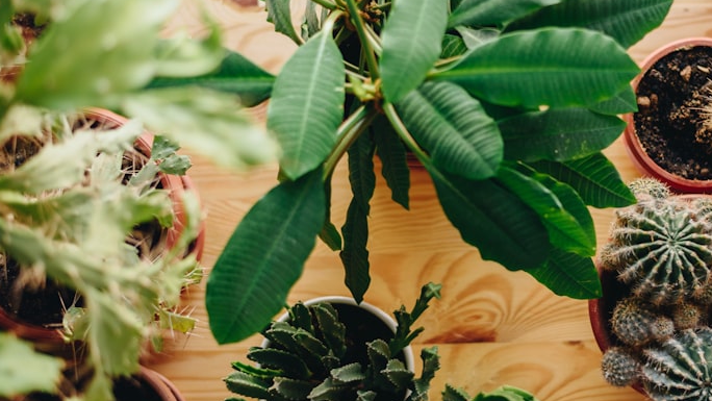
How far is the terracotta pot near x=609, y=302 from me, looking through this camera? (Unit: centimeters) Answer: 68.7 cm
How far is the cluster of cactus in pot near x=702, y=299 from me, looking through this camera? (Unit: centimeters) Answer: 65.5 cm
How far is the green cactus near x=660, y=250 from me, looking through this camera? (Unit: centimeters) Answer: 62.3 cm
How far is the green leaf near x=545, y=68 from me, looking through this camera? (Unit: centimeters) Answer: 51.3 cm
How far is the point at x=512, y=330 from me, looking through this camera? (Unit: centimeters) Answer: 74.2 cm
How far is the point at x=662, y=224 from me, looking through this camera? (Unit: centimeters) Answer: 63.0 cm
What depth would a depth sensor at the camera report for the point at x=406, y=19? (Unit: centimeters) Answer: 50.4 cm
